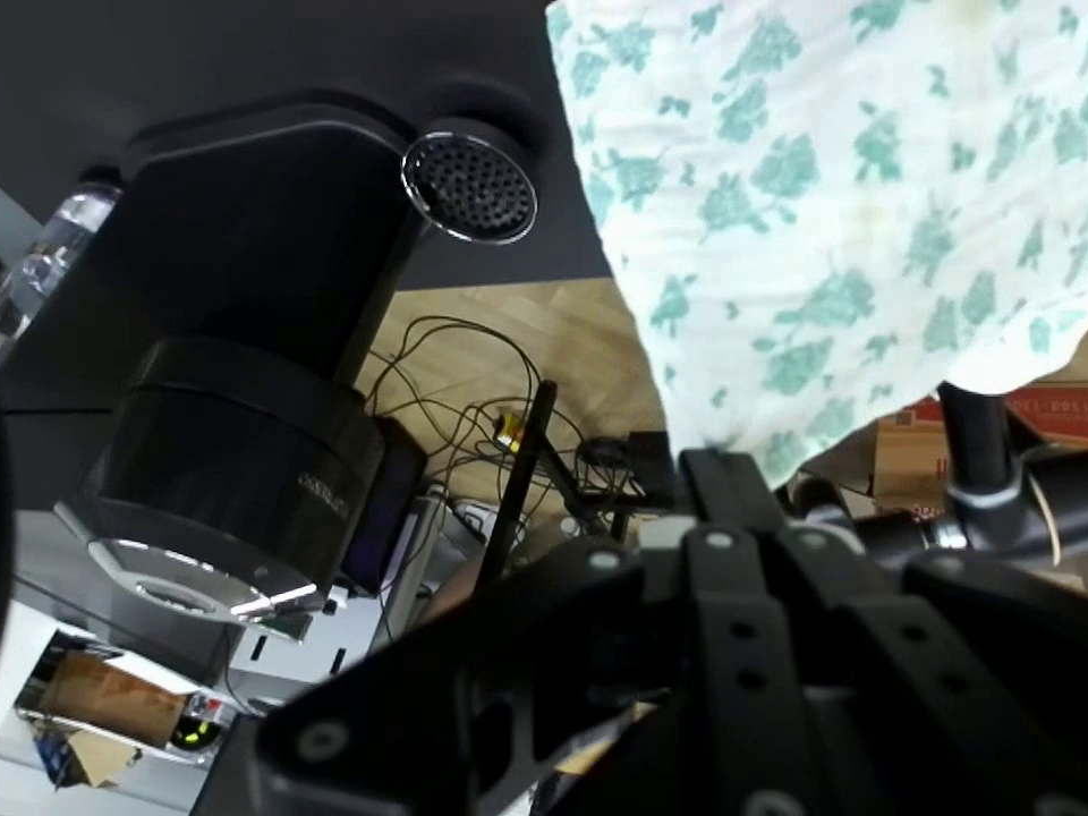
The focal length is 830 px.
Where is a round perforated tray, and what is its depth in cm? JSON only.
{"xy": [473, 188], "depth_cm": 53.5}
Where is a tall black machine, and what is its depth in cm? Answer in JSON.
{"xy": [226, 373], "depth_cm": 41.2}
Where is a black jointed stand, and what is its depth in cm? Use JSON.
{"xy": [1082, 499], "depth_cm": 30.2}
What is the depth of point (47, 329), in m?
0.533
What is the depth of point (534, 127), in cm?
52.0
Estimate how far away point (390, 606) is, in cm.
271.5
